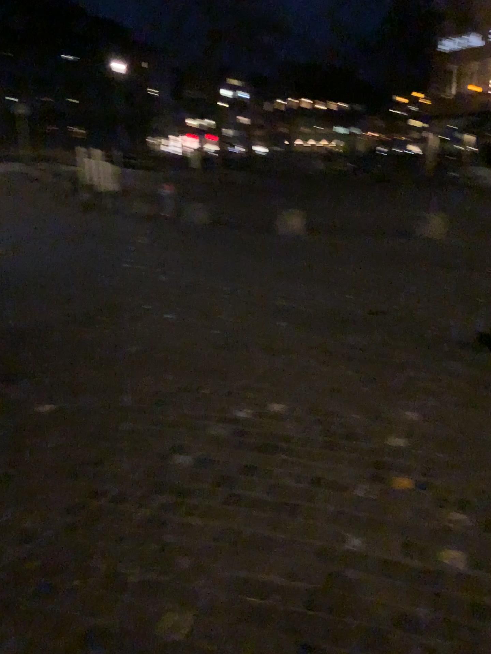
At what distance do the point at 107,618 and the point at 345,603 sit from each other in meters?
0.69

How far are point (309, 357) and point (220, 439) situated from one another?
1132mm

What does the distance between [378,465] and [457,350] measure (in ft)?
5.04

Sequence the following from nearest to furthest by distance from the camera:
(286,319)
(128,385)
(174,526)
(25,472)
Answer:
(174,526)
(25,472)
(128,385)
(286,319)

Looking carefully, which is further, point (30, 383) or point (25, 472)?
point (30, 383)

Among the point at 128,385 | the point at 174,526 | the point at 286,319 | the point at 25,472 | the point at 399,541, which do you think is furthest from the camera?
the point at 286,319

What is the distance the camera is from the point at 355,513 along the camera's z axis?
1986 mm

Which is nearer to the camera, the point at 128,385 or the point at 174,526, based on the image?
the point at 174,526

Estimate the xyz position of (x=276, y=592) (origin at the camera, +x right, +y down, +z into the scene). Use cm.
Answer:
(10, 83, 164)

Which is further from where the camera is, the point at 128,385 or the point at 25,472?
the point at 128,385

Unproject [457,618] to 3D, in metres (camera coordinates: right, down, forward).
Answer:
(0.60, 0.84, 1.53)

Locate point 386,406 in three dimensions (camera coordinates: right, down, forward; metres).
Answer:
(0.73, 0.45, 2.80)

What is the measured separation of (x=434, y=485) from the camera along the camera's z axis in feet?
7.05

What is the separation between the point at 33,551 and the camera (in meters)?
1.86

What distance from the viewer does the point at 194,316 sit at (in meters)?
4.46

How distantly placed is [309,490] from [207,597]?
65 centimetres

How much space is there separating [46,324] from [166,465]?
95.7 inches

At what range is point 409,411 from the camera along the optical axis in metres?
2.73

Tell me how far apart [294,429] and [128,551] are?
1.04 m

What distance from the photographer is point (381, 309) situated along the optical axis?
4.50 metres

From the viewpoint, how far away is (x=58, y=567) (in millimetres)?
1774

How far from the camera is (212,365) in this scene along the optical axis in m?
3.44

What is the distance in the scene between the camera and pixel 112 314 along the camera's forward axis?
4.58 metres
